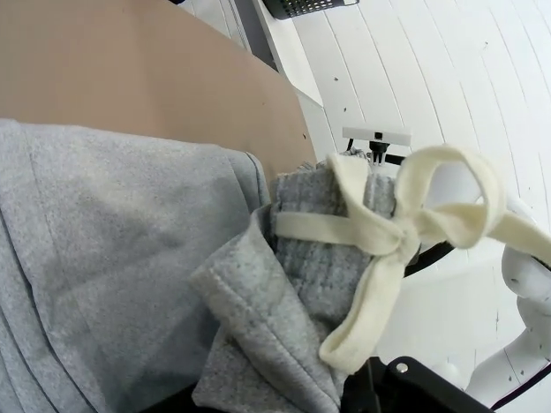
the surface at (338,50) farther than the surface at (112,216) by	134 cm
the surface at (24,161) or the surface at (218,69) nearer camera	the surface at (24,161)
camera-nearest of the surface at (370,56) and the surface at (159,356)	the surface at (159,356)
Distance (the surface at (112,216), the surface at (218,69))	23 cm
the surface at (341,87) camera depth	154 cm
